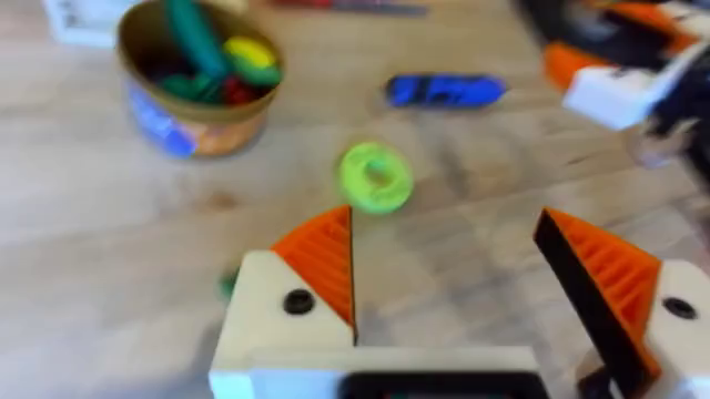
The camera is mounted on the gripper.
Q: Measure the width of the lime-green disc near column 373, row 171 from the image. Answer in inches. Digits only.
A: 3.5
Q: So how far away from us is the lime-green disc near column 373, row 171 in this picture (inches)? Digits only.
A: 19.0
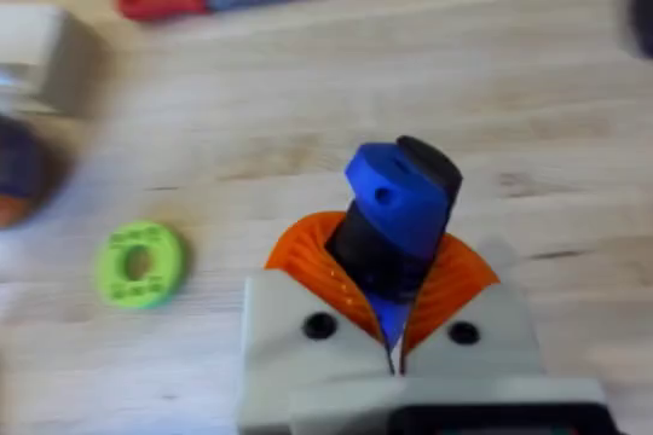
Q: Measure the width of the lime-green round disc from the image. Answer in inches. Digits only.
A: 3.5
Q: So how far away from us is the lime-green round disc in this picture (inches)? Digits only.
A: 16.9
